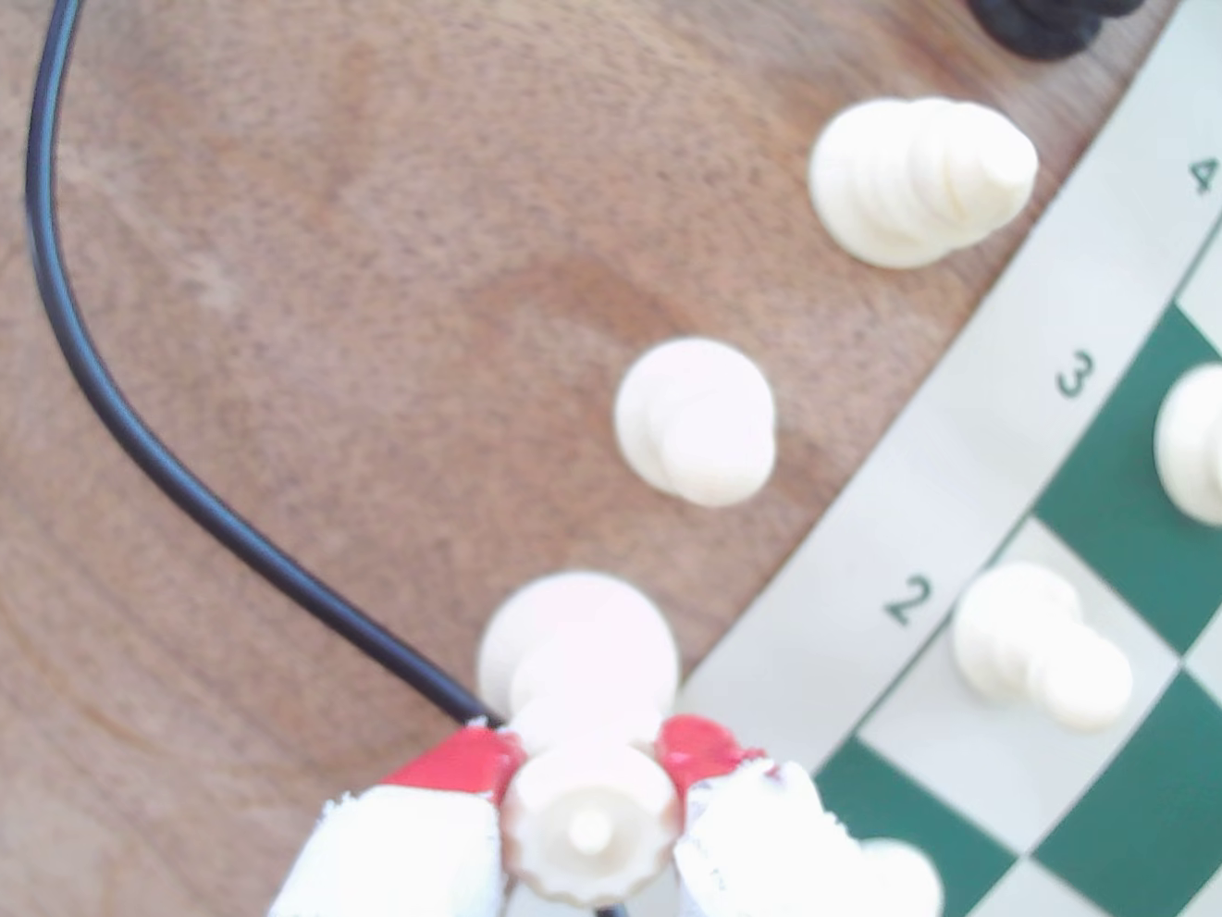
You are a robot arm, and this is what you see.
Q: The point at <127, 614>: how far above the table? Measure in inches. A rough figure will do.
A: 0
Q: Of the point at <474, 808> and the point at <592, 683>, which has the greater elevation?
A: point at <474, 808>
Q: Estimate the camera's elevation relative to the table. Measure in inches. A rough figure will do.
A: 5
